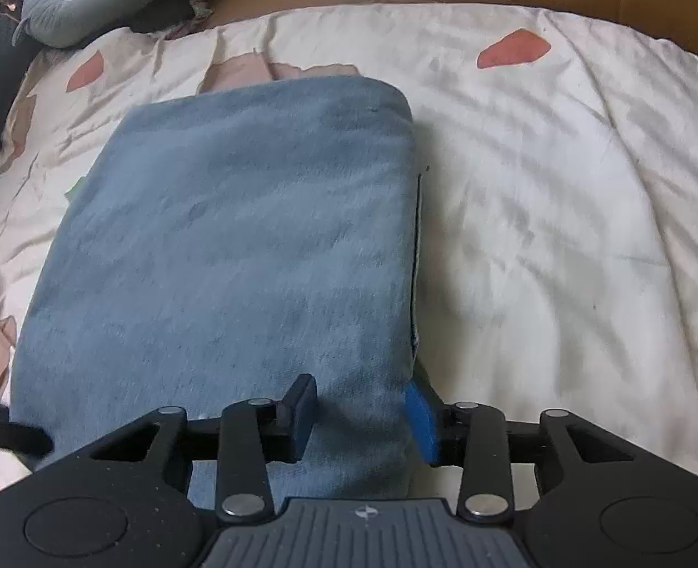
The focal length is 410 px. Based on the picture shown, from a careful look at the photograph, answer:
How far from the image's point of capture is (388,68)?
34.1cm

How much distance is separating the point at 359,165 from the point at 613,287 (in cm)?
16.7

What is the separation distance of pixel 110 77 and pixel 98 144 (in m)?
0.142

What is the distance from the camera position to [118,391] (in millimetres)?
196

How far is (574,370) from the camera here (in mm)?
190

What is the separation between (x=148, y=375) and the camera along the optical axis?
19.9 centimetres

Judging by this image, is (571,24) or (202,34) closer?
(571,24)

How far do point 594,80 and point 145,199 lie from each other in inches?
14.08

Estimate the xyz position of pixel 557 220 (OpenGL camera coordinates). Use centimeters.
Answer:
(12.8, 4.0, -23.0)

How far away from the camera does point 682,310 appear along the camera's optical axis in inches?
7.00

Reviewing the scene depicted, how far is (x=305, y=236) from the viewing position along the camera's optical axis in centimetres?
22.6

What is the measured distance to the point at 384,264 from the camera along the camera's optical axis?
209 mm

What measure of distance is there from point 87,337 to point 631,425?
0.310 m

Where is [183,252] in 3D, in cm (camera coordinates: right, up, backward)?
(-10.0, 1.9, -23.4)

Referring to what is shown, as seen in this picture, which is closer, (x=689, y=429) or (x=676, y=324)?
(x=689, y=429)

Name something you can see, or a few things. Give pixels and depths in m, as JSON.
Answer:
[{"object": "printed bedsheet", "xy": [567, 199], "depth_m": 0.234}]

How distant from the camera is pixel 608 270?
205 millimetres

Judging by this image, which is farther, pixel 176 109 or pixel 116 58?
pixel 116 58
